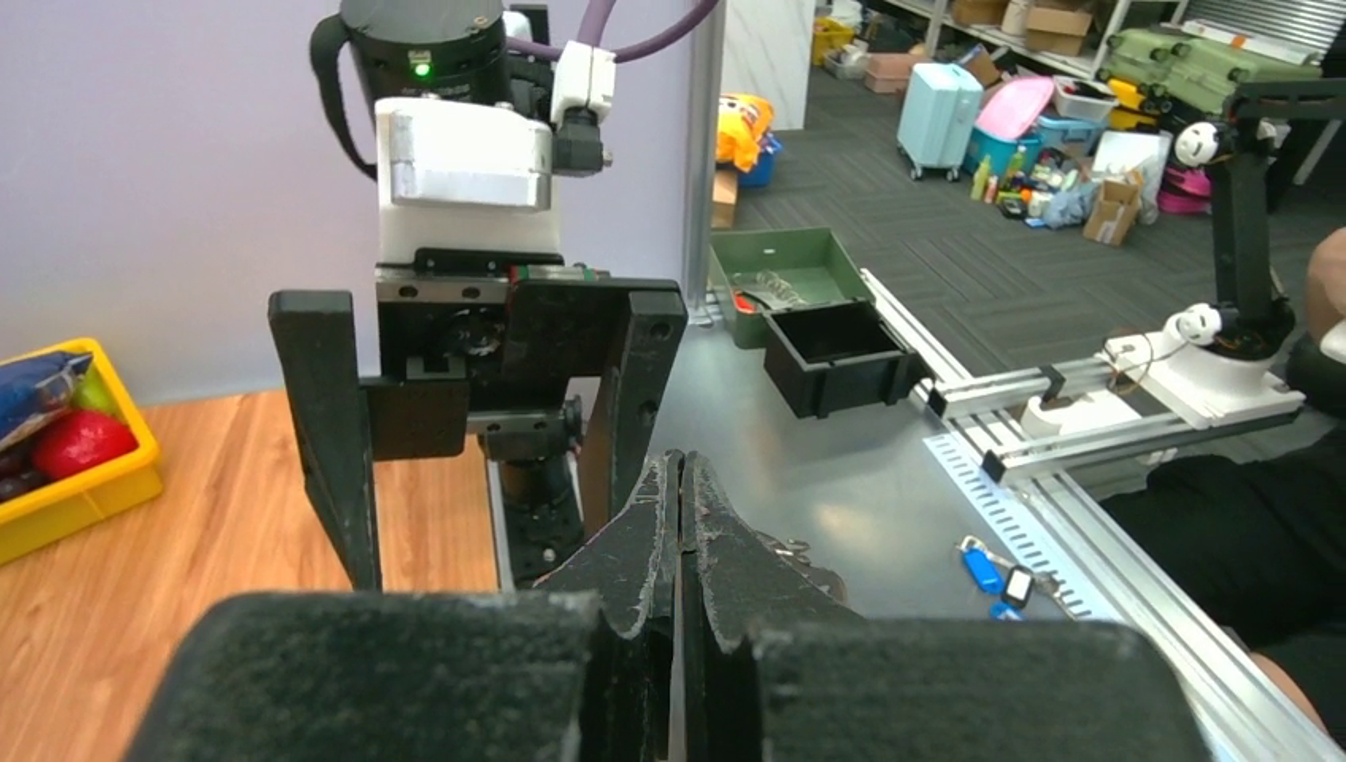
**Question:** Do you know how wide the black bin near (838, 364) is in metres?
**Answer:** 0.165

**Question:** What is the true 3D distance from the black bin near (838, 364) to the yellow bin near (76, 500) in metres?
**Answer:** 0.724

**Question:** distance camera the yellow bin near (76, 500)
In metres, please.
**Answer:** 0.597

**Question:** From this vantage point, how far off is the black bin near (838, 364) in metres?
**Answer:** 0.736

